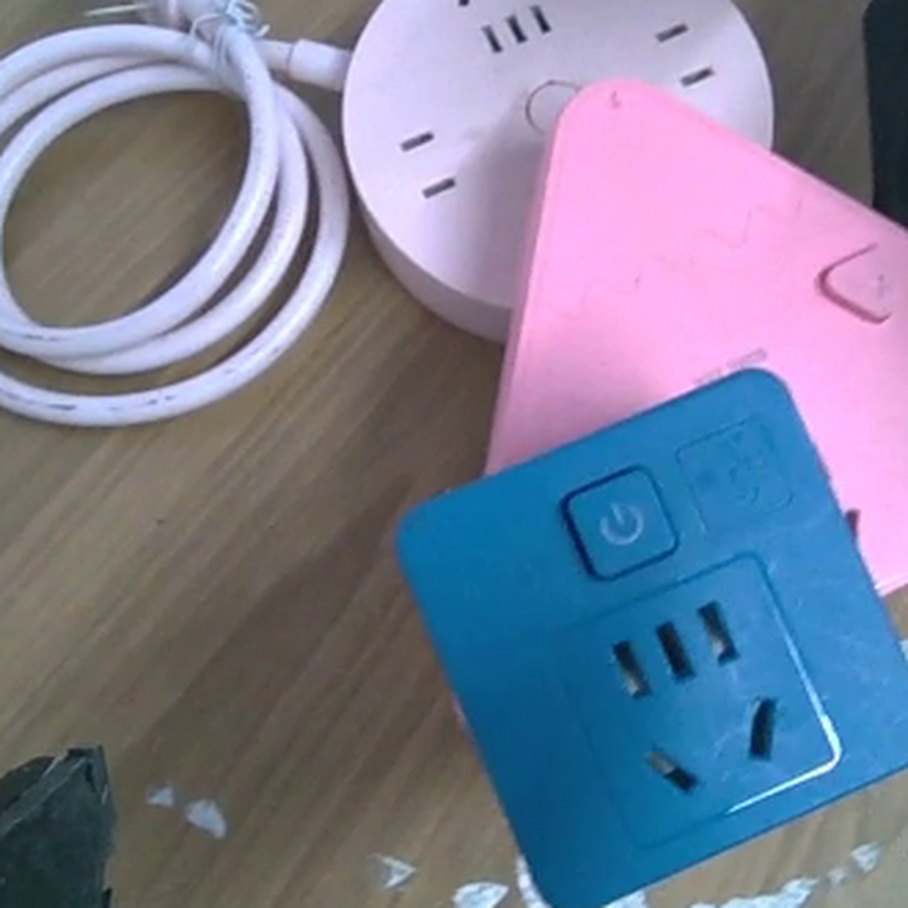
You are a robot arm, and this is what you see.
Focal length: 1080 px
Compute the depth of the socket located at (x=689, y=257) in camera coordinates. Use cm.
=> Around 21.1 cm.
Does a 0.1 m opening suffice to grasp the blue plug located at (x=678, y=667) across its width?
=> Yes.
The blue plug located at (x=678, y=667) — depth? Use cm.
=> Around 14.5 cm.
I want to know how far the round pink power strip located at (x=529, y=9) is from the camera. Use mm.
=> Around 255 mm.
